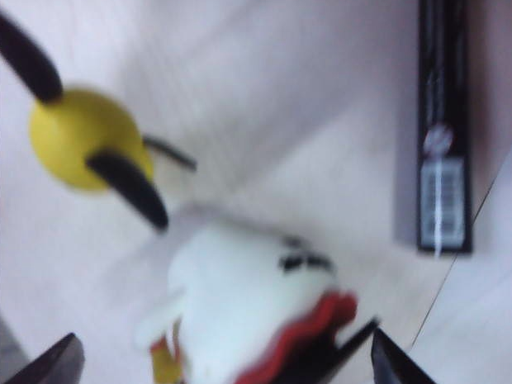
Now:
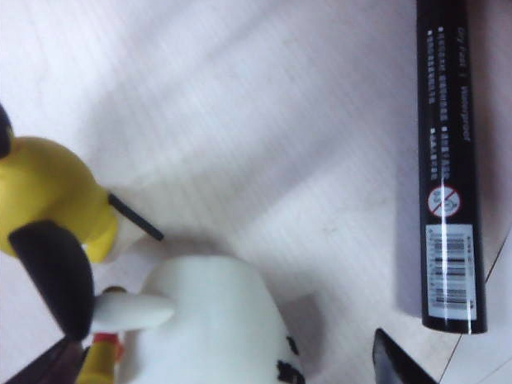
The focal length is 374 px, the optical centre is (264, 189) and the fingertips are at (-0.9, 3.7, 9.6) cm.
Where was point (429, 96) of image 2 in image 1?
[427, 44]
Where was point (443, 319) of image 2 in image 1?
[435, 245]
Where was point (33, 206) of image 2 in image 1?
[87, 142]
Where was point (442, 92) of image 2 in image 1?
[439, 41]
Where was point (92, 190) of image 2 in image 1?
[133, 132]
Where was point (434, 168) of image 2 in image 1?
[430, 111]
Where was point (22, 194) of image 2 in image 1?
[76, 133]
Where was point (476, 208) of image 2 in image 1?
[468, 147]
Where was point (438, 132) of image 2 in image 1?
[434, 77]
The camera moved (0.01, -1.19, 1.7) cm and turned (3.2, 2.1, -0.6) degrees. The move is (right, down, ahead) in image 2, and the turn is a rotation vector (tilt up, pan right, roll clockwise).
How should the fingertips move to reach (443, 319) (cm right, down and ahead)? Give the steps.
In image 1: (435, 245)
Lens distortion: small
Corrected for the turn = (435, 245) rotated by (-3.2, -2.1, 0.6) degrees = (420, 267)
Disparity in y = 267 - 319 = -52 px
Pixels from centre = 267 - 189 = 78 px
Depth = (focal length * move down - pixels from centre * move ahead) / disparity = (374 * (-1.19) - 78 * 1.7) / (-52) = (-445.06 - 132.6) / (-52) = -577.66 / (-52) = 11.1 cm
Right of the camera = (x - centre x) * depth / focal length = (443 - 264) * 11.1 / 374 = 5.3 cm
Down from the camera = (y - centre y) * depth / focal length = (319 - 189) * 11.1 / 374 = 3.9 cm
Offset = (right, down, depth) - fingertips = (5.3, 3.9, 11.1) - (-0.9, 3.7, 9.6) = (6.2, 0.2, 1.5) cm
Between the fingers? no
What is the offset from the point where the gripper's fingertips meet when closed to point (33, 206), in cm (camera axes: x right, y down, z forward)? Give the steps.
In image 1: (87, 142)
Lens distortion: small
Corrected for the turn = (87, 142) rotated by (-3.2, -2.1, 0.6) degrees = (71, 160)
Disparity in y = 160 - 206 = -46 px
Pixels from centre = 160 - 189 = -29 px
Depth = (focal length * move down - pixels from centre * move ahead) / disparity = (374 * (-1.19) - (-29) * 1.7) / (-46) = (-445.06 - (-49.3)) / (-46) = -395.76 / (-46) = 8.6 cm
Right of the camera = (x - centre x) * depth / focal length = (33 - 264) * 8.6 / 374 = -5.3 cm
Down from the camera = (y - centre y) * depth / focal length = (206 - 189) * 8.6 / 374 = 0.4 cm
Offset = (right, down, depth) - fingertips = (-5.3, 0.4, 8.6) - (-0.9, 3.7, 9.6) = (-4.4, -3.3, -1.0) cm
Between the fingers? no
